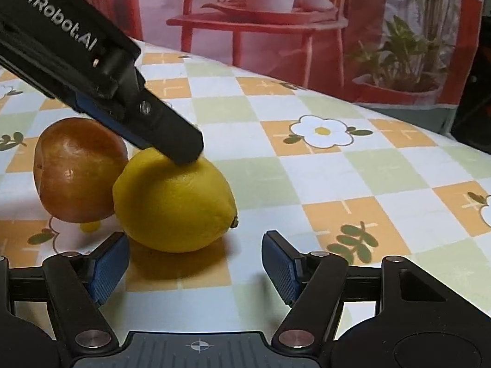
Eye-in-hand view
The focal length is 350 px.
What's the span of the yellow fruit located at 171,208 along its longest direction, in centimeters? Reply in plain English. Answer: Physically, the yellow fruit located at 171,208 is about 6.3 centimeters in length.
